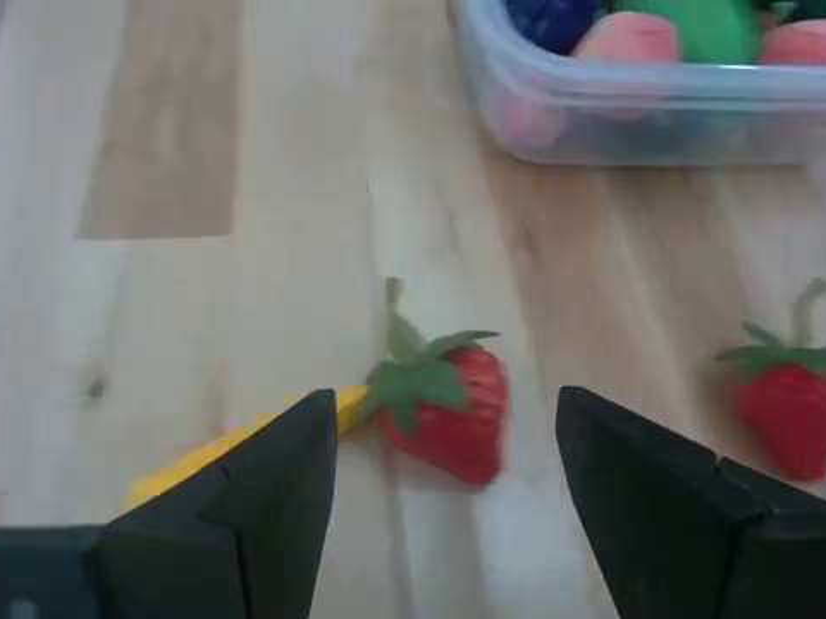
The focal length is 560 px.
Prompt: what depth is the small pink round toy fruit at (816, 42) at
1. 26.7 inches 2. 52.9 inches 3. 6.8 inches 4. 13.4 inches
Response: 3. 6.8 inches

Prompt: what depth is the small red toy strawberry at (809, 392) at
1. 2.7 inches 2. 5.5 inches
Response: 2. 5.5 inches

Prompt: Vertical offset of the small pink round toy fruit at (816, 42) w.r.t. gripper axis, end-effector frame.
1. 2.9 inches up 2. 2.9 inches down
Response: 1. 2.9 inches up

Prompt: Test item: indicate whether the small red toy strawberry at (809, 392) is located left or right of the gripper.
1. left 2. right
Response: 2. right

